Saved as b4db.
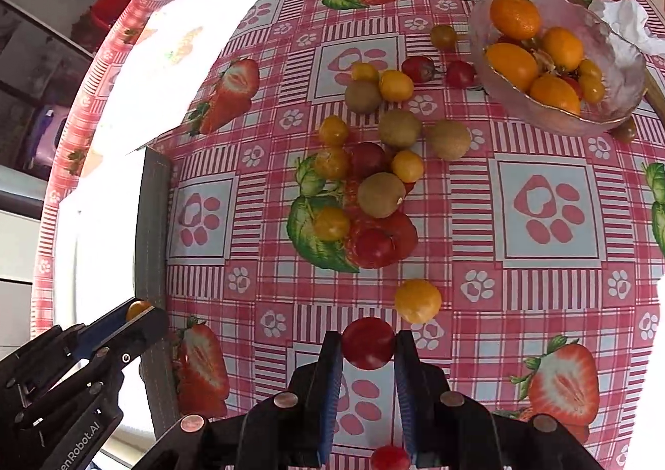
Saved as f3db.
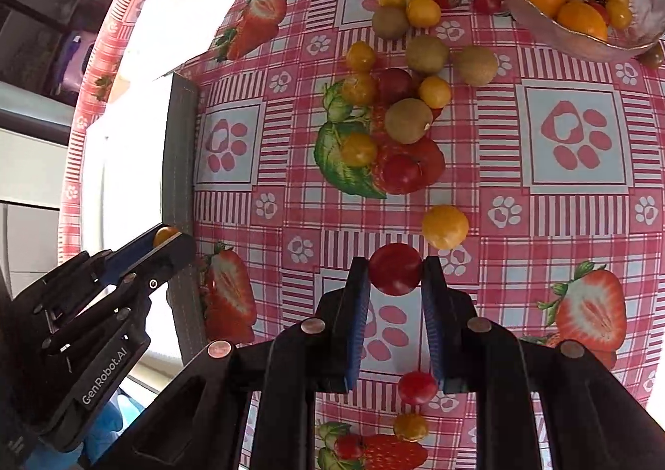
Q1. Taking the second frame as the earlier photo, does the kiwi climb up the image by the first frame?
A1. no

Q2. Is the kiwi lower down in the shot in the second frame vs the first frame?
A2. no

